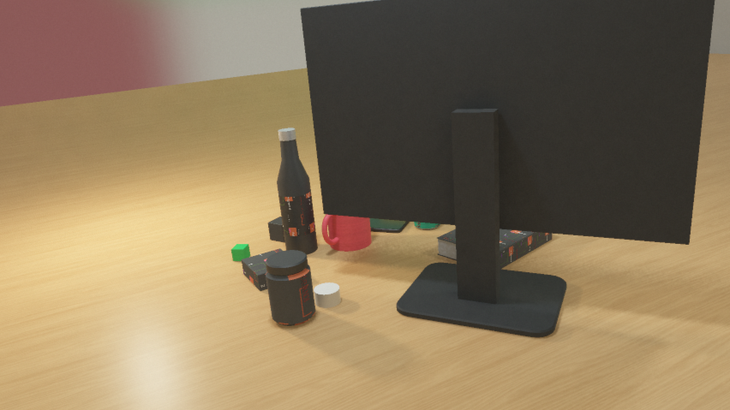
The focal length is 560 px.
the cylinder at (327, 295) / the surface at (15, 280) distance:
630 mm
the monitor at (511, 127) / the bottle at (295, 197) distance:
425 mm
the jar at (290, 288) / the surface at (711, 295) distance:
582 mm
